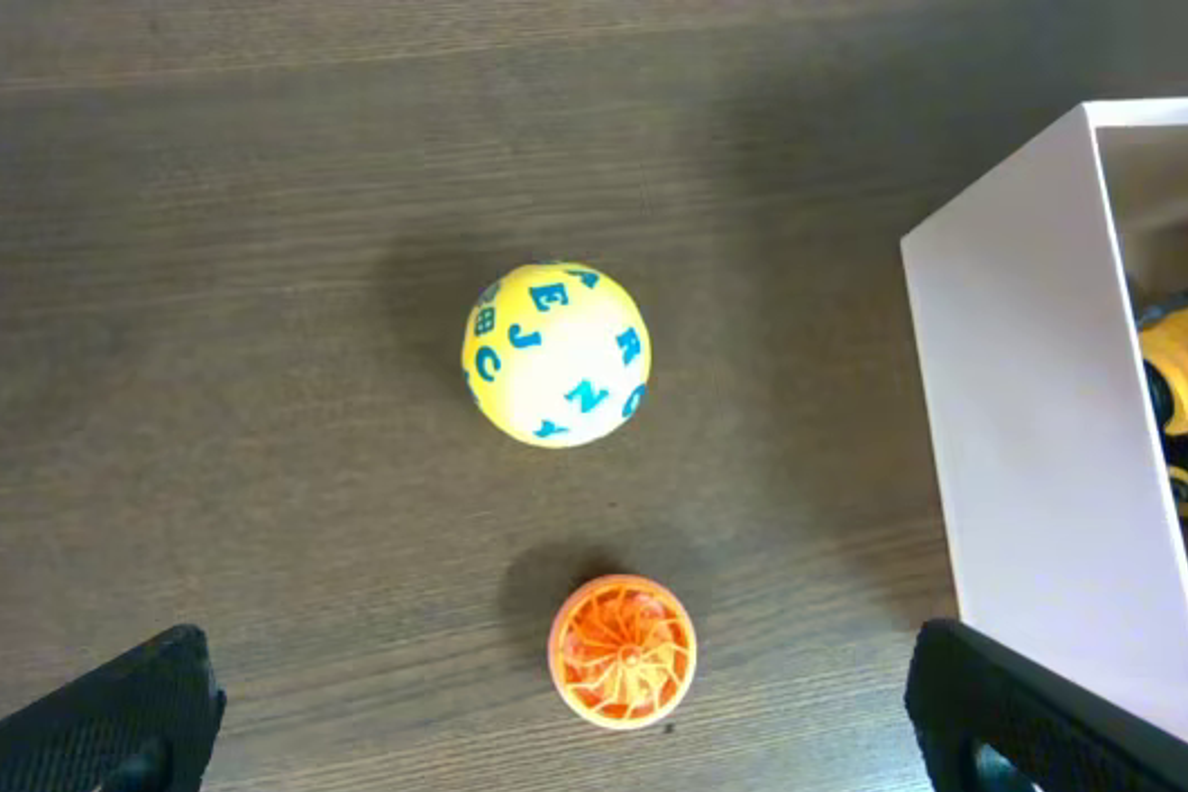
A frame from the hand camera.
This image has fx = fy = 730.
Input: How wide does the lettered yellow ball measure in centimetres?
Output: About 6.3 centimeters.
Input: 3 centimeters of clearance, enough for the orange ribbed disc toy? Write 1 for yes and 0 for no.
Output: 0
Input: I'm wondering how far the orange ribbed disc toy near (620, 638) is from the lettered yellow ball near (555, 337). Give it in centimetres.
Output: About 10.6 centimeters.
